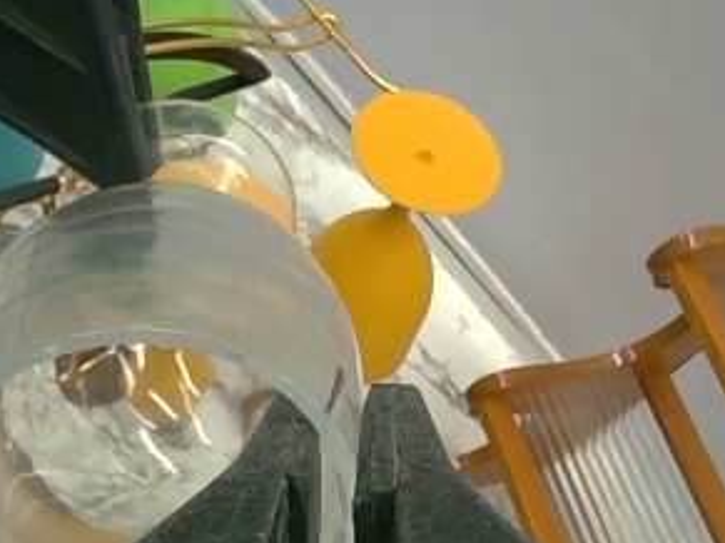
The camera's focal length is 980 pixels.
**Question:** distance from camera to the point at (100, 275)?
A) 7.7 cm
B) 16.0 cm
C) 33.6 cm
**Answer:** B

**Question:** How far off is the point at (6, 88) from the point at (100, 275)?
A) 22.5 cm
B) 13.2 cm
C) 7.7 cm
D) 38.4 cm
**Answer:** B

**Question:** Could you check which is nearer to the camera, the point at (6, 88) or the point at (469, 509)?
A) the point at (469, 509)
B) the point at (6, 88)
**Answer:** A

**Question:** What's the depth to the point at (118, 272)?
A) 16.0 cm
B) 27.9 cm
C) 48.5 cm
**Answer:** A

